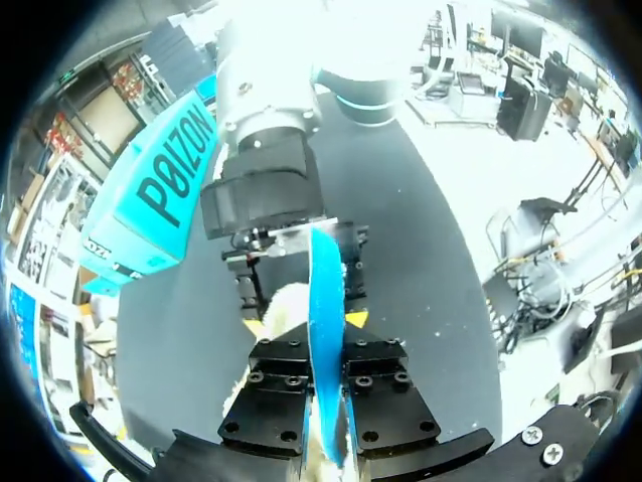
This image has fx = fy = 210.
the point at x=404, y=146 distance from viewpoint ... 30 centimetres.
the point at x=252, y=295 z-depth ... 19 centimetres.
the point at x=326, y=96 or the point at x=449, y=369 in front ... The point at x=449, y=369.
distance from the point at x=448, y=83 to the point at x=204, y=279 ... 197 centimetres.
